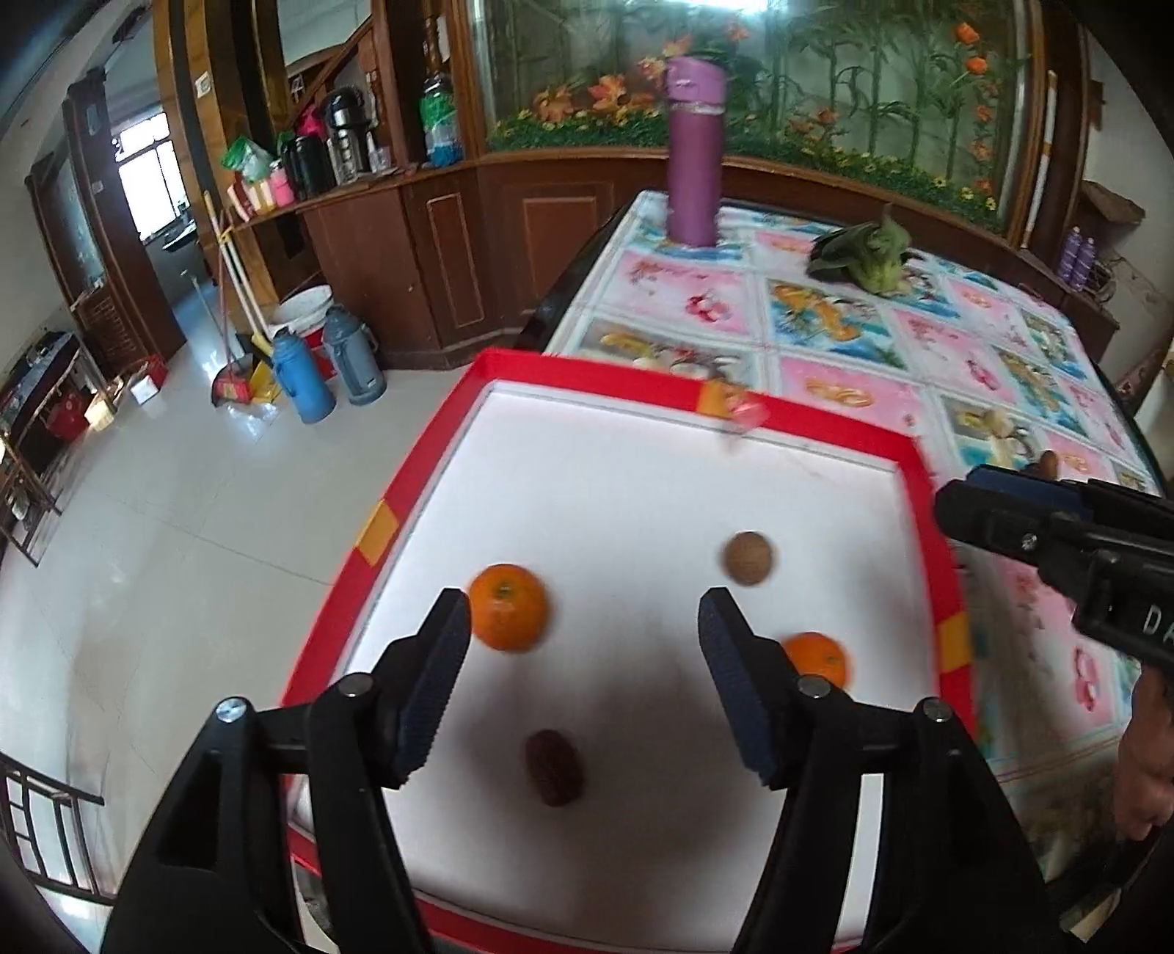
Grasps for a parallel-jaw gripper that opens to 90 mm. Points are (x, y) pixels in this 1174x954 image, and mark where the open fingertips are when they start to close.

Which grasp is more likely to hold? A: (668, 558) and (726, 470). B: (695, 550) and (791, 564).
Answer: B

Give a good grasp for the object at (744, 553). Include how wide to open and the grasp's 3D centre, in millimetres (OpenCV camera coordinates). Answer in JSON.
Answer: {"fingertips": [[718, 611], [765, 525]], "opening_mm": 51, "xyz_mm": [70, 35, 184]}

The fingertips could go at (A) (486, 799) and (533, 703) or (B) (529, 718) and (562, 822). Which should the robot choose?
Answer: B

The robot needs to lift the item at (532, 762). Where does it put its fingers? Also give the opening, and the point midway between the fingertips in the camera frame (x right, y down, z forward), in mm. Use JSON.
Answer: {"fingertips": [[500, 781], [609, 751]], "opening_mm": 40, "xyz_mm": [-9, 98, 134]}

